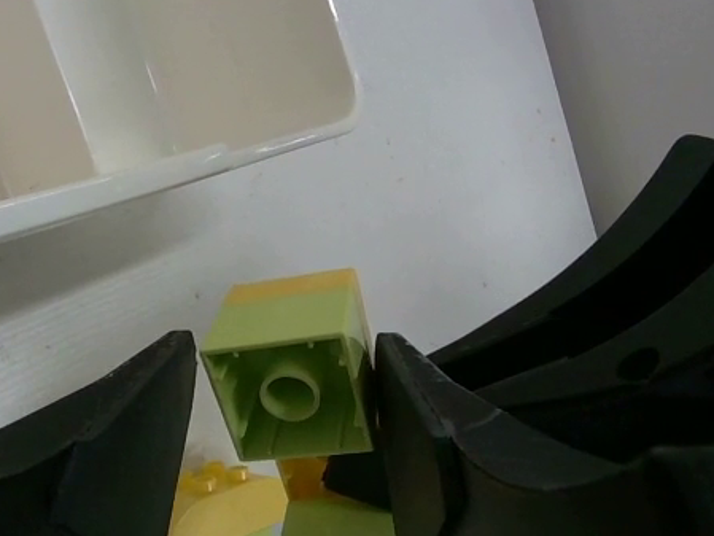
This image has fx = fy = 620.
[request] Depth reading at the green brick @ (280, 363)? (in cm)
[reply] Around 13.2 centimeters.
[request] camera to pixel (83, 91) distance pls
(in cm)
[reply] Around 23.3 centimeters.
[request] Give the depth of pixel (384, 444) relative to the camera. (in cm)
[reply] Around 13.0 centimeters.
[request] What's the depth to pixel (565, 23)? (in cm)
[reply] Around 59.5 centimeters.
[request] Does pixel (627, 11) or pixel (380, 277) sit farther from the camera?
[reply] Pixel (627, 11).
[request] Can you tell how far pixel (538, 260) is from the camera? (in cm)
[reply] Around 51.4 centimeters.
